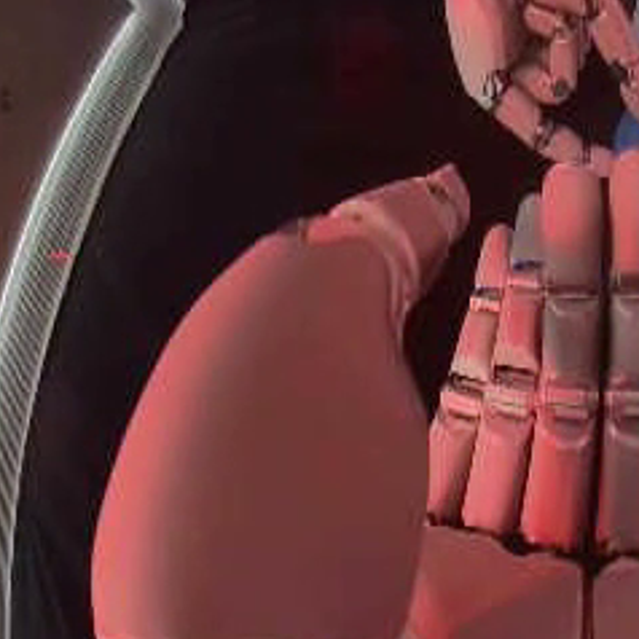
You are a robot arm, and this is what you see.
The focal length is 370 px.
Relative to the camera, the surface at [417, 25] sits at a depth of 91.3 cm.
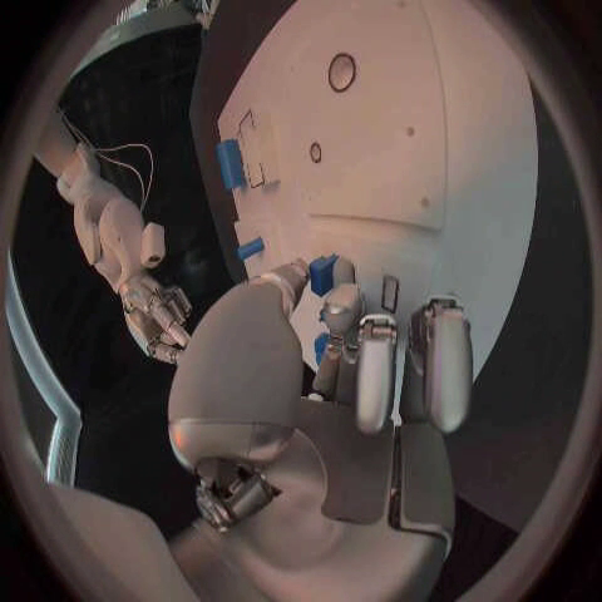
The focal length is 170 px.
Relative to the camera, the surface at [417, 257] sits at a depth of 9.4 cm.
